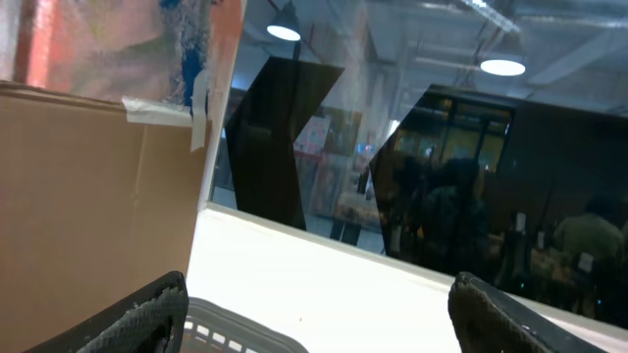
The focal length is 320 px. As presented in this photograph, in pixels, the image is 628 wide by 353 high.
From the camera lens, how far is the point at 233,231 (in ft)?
2.848

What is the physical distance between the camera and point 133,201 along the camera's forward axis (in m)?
0.644

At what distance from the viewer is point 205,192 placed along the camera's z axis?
0.877m

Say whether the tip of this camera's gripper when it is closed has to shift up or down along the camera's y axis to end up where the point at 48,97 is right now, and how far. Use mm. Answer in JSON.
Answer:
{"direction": "up", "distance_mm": 149}

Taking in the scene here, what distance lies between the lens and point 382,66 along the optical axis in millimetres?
759

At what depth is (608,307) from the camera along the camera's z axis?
26.52 inches

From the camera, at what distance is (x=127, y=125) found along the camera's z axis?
58.9 cm

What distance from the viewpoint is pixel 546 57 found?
0.671 metres

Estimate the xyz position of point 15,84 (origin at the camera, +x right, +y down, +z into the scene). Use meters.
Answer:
(-0.397, -0.122, 0.416)

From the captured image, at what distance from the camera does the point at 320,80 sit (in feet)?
2.630

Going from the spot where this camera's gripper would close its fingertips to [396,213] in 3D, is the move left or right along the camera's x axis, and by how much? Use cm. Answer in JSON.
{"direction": "right", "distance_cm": 19.6}

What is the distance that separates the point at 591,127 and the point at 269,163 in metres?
0.734

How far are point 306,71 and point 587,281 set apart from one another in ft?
2.616

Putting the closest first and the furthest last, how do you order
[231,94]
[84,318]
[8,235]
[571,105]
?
[8,235] → [84,318] → [571,105] → [231,94]

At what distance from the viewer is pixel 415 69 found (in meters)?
0.739

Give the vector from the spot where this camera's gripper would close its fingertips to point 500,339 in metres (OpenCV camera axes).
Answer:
(0.042, 0.003, -0.025)

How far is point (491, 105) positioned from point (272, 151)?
53.5 centimetres

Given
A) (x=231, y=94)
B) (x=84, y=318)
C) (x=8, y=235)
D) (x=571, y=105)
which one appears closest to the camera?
(x=8, y=235)

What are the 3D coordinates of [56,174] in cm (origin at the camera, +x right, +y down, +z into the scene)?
(-40.2, -0.5, 48.8)

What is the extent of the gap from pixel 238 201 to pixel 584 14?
896 millimetres

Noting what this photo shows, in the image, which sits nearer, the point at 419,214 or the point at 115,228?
the point at 115,228

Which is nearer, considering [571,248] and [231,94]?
[571,248]

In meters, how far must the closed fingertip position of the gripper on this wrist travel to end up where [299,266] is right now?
0.745

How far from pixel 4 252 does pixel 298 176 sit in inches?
22.23

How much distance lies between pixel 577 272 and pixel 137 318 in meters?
0.882

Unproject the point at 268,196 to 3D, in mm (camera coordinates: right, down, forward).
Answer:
(-130, 53, 862)
